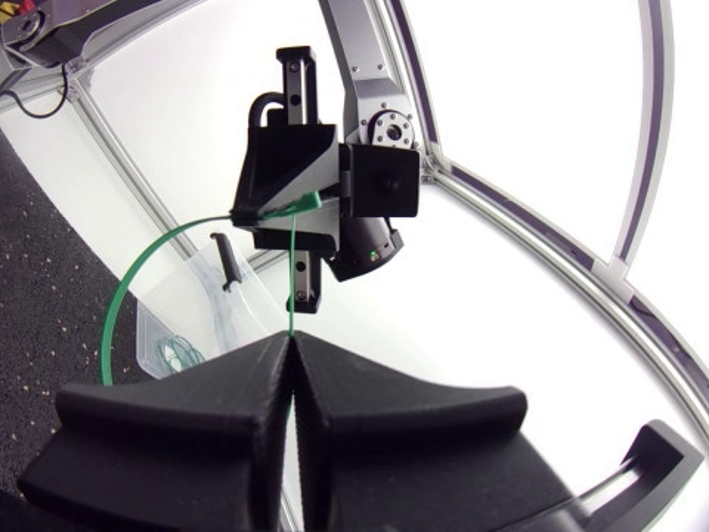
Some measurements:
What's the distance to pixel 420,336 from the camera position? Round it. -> 69 cm
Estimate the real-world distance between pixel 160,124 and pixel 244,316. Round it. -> 57 cm
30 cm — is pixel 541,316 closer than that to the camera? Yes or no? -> No
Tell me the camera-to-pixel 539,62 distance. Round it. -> 49 cm
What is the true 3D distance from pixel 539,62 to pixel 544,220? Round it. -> 36 cm
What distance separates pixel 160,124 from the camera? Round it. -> 63 cm
